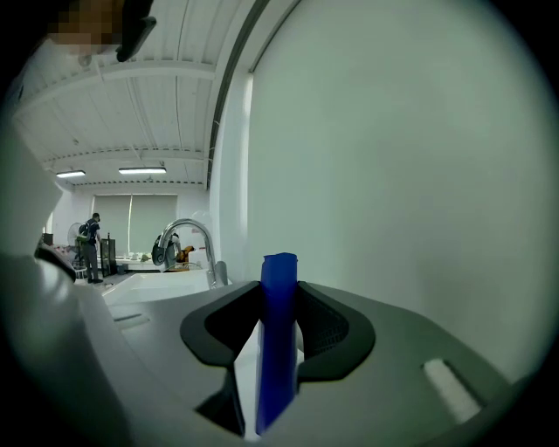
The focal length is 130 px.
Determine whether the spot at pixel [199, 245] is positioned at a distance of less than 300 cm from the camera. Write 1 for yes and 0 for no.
1
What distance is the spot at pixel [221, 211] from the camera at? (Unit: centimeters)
about 62.2 cm
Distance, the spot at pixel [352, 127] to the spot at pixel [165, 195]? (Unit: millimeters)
about 5140 mm
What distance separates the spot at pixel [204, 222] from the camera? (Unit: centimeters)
about 147.7 cm
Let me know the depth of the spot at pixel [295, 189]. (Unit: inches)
about 13.7 in
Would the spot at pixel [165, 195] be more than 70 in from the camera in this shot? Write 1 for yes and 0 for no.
1
